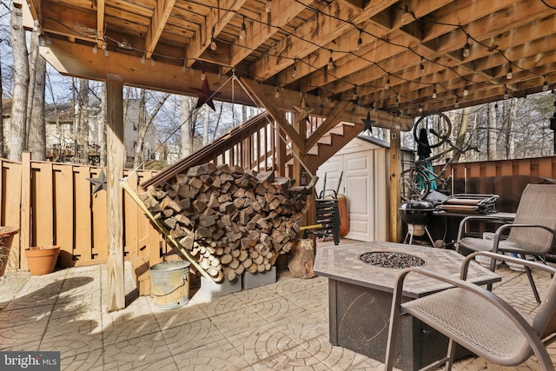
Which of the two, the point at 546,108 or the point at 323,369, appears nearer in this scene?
the point at 323,369

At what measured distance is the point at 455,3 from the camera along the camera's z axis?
2166 mm

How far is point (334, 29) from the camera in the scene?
2197 millimetres

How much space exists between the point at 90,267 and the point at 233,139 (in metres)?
2.78

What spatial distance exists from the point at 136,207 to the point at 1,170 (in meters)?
1.61

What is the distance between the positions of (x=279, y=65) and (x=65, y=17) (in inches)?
72.6

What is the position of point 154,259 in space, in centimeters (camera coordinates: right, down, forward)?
(-139, 83, 302)

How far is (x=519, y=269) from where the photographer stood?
11.1 ft

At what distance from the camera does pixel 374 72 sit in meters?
3.24

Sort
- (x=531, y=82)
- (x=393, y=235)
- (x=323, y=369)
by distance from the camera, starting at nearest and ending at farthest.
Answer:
(x=323, y=369) → (x=531, y=82) → (x=393, y=235)

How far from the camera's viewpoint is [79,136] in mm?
7957

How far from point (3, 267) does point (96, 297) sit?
93cm

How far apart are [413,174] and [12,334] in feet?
19.1

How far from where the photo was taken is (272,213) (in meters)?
3.24

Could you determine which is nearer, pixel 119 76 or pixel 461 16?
pixel 461 16

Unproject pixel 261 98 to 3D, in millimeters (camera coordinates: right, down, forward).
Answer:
(-195, -1053, 3250)

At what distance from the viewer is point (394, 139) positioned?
16.3 ft

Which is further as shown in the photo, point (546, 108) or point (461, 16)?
point (546, 108)

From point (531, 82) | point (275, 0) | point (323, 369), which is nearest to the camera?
point (323, 369)

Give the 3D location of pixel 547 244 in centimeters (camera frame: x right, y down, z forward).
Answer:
(230, 50, 229)

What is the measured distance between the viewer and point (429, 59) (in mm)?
2766

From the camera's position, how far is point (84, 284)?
10.5 feet

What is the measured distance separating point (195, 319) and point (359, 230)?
4.07 metres
